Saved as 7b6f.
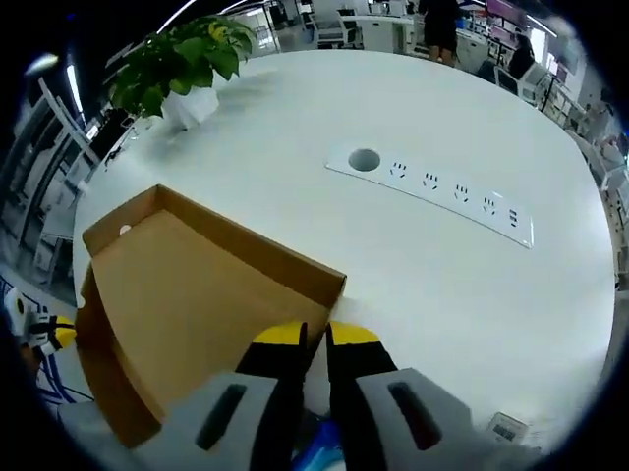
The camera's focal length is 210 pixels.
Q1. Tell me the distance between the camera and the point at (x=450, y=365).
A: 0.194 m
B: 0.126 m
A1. B

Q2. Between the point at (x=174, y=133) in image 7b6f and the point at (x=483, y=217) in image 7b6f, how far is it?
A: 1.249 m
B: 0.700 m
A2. B

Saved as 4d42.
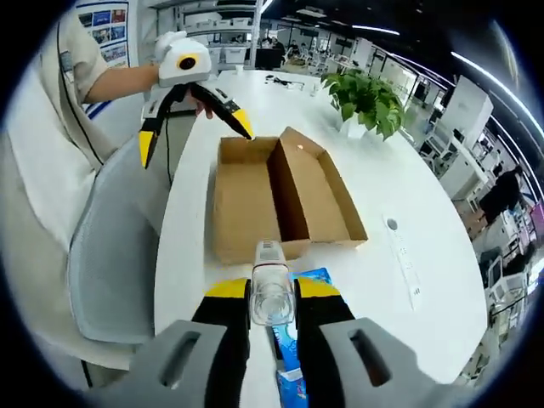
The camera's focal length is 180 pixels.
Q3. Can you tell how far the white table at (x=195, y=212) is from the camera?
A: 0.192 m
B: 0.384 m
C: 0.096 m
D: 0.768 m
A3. B

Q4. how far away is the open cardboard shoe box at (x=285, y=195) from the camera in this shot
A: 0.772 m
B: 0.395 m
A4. B

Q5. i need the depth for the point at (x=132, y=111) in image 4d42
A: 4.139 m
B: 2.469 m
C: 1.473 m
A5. C

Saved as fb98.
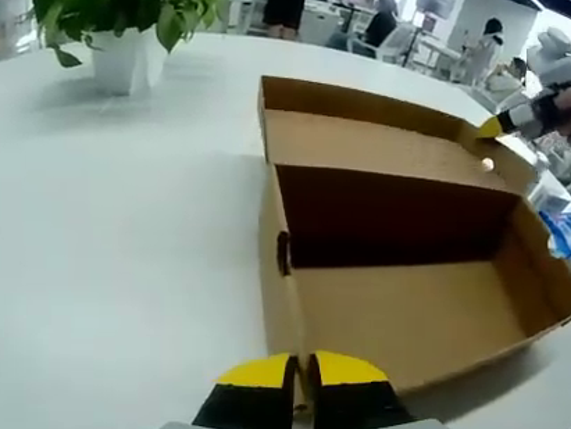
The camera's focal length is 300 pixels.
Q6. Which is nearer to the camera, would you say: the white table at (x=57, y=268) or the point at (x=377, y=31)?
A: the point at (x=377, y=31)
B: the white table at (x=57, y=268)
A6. B

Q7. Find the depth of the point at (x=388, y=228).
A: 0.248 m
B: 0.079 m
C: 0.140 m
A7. A

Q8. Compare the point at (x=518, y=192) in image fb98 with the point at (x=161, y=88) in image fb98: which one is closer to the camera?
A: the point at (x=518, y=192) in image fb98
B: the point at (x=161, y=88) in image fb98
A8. A

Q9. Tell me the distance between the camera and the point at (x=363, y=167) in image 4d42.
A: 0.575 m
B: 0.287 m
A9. A

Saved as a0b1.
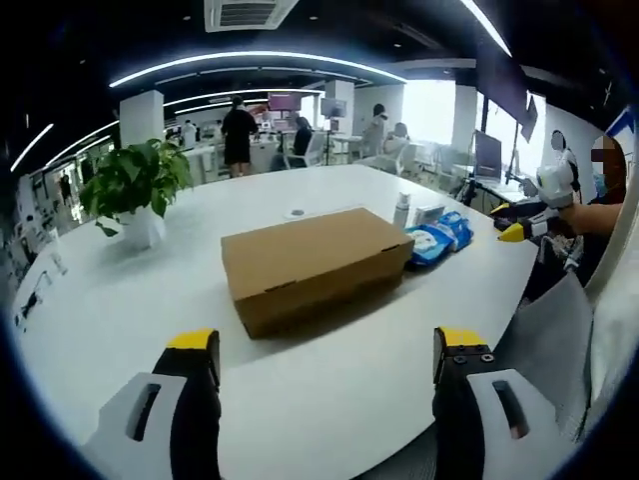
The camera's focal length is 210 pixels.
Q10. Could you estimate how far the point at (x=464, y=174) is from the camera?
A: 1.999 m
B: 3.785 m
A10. A

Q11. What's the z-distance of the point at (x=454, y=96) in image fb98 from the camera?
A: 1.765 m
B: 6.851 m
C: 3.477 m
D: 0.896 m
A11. D

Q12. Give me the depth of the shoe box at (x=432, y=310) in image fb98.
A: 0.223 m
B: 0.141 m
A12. A

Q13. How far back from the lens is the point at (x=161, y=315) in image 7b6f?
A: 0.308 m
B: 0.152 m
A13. B

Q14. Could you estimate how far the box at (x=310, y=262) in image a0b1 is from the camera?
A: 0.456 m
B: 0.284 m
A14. B

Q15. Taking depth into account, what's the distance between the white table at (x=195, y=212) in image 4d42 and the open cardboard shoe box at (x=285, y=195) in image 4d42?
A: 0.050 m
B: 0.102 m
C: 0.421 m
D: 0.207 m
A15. D

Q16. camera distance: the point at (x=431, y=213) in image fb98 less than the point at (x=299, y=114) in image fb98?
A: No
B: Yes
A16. B

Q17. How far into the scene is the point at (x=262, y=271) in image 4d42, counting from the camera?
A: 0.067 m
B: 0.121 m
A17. B

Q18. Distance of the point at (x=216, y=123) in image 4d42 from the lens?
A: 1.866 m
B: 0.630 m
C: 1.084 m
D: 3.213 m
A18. B

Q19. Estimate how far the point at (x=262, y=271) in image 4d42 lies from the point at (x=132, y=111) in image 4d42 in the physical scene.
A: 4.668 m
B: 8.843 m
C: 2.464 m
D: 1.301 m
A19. C

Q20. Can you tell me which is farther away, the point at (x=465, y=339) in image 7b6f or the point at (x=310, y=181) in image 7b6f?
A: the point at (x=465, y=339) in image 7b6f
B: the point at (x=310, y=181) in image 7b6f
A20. B

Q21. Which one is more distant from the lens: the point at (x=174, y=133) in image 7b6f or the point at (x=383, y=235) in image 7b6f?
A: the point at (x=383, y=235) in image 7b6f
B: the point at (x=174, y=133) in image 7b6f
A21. B

